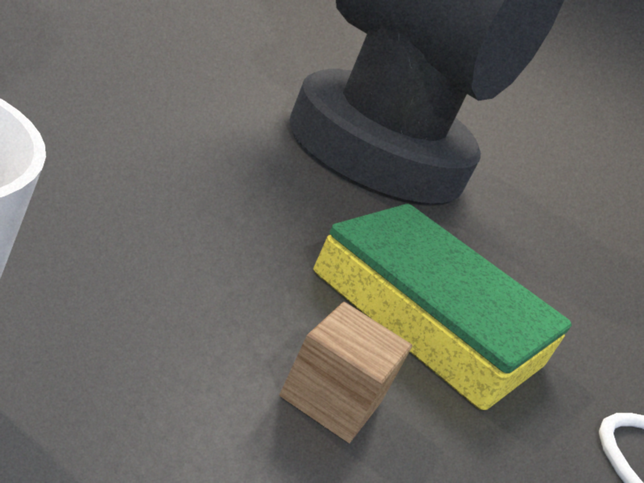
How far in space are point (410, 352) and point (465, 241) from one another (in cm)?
14.4

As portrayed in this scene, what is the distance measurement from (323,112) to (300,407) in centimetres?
24.3

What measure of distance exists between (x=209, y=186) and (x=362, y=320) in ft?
0.50

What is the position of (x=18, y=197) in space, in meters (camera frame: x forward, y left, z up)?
(0.202, 0.078, 0.011)

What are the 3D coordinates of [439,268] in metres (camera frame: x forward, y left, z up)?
(0.389, -0.058, -0.013)

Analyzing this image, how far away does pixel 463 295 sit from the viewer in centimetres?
37.5

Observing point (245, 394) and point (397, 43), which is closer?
point (245, 394)

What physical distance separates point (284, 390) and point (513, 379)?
11.3 centimetres

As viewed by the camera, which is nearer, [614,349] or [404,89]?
[614,349]

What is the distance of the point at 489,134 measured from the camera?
2.292 feet

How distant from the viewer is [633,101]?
41.36 inches

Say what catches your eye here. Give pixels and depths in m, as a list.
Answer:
- sponge [442, 301]: 0.363 m

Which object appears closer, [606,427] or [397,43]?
[606,427]

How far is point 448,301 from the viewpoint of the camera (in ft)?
1.20

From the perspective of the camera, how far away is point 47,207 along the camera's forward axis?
1.191 ft

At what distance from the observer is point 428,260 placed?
1.286 ft

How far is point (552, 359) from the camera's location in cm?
41.6

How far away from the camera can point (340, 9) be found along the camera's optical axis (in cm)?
51.6
